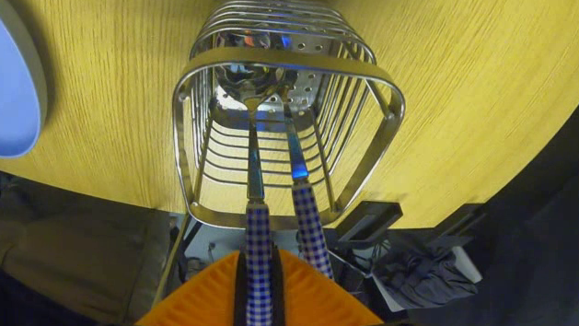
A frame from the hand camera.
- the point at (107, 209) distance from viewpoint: 391 mm
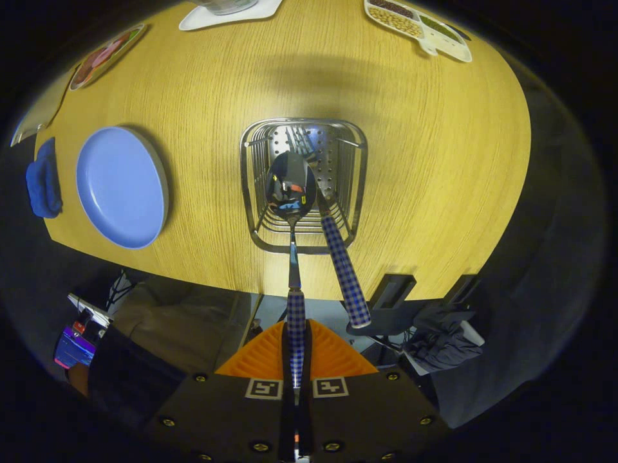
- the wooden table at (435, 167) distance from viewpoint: 214 mm
